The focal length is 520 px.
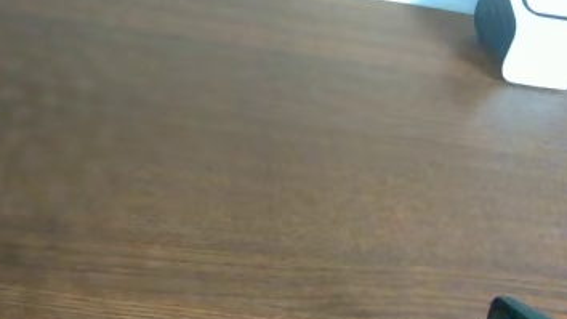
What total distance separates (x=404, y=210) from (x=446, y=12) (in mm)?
336

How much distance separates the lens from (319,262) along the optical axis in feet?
1.05

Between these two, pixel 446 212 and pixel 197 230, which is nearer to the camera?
pixel 197 230

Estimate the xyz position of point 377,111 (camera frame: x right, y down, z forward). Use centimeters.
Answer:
(7.7, -4.0, 44.4)

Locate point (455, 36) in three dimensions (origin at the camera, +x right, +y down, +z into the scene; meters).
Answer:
(0.183, -0.132, 0.573)

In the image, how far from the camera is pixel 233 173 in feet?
1.17

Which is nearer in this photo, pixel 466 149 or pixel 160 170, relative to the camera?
pixel 160 170

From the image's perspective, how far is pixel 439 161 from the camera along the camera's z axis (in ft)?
1.36

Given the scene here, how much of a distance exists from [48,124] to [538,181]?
36.9cm

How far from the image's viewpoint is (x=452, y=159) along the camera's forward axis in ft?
1.37

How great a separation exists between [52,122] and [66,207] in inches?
3.16

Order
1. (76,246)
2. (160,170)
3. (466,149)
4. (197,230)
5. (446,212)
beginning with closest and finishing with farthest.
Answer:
(76,246)
(197,230)
(160,170)
(446,212)
(466,149)

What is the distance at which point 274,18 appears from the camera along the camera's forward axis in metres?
0.53

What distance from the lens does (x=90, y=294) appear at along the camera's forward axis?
27.1cm

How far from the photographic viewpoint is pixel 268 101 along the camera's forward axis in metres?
0.42

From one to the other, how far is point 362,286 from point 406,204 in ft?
0.27

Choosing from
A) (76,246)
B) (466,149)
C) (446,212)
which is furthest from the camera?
(466,149)

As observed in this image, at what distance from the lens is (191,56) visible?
1.465 ft

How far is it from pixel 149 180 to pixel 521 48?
0.38 meters

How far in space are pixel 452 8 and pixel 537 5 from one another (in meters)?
0.13

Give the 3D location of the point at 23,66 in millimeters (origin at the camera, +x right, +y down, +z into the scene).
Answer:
(-206, -74, 391)

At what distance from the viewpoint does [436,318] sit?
31.0 centimetres

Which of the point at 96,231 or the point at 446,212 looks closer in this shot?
the point at 96,231
